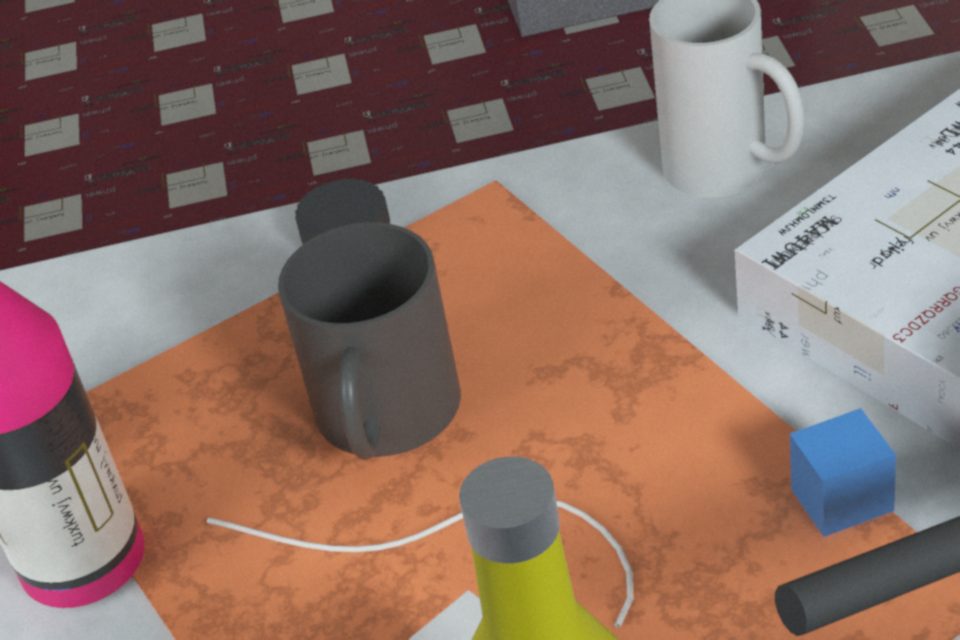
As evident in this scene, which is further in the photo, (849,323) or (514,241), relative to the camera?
(514,241)

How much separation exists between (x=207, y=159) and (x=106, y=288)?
4.644ft

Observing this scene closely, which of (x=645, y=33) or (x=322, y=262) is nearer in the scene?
(x=322, y=262)

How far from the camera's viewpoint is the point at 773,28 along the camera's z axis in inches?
101.63

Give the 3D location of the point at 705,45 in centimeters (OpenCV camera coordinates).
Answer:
(13.3, -16.2, 105.1)

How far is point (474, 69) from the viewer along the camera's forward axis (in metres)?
2.610

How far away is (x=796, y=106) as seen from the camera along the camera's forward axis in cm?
106.2

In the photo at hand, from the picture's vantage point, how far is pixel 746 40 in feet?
3.471

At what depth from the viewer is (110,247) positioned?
3.856ft

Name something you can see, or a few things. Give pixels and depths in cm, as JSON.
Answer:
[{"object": "mug", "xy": [716, 95], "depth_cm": 107.5}]

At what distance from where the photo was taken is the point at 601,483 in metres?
0.959

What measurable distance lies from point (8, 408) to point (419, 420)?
0.236m

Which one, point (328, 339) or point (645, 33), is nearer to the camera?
point (328, 339)

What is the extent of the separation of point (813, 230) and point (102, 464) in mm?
415

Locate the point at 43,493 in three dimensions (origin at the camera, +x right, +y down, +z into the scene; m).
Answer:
(-0.218, 0.087, 0.888)

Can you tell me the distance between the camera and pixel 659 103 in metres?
1.107

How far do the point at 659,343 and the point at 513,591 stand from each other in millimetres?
479

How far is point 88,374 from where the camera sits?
1.086m
